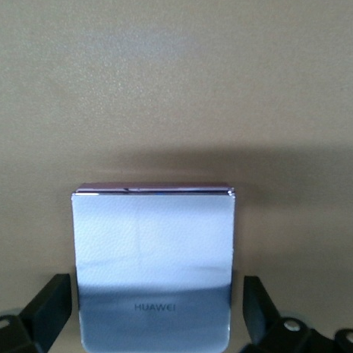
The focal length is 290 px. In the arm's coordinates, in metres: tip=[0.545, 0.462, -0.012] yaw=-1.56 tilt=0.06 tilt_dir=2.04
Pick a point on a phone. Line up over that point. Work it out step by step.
Phone: pixel (153, 266)
Where the gripper would land: (160, 283)
Gap right in the picture ≈ 0.000 m
Gap up in the picture ≈ 0.024 m
Picture right, in the arm's axes = (cos(yaw), sin(yaw)) = (cos(-1.56), sin(-1.56)) = (0.011, -1.000)
Picture up, in the arm's axes = (-sin(yaw), cos(yaw)) = (1.000, 0.011)
Move = gap right · picture right + gap up · picture up = 0.000 · (0.011, -1.000) + 0.024 · (1.000, 0.011) = (0.024, 0.000) m
Target = tip + move = (0.545, 0.462) + (0.024, 0.000) = (0.569, 0.462) m
Length of the move = √(0.024² + 0.000²) = 0.024 m
Lined up before moving (within 0.02 m)? 0.024 ≥ 0.02, so no
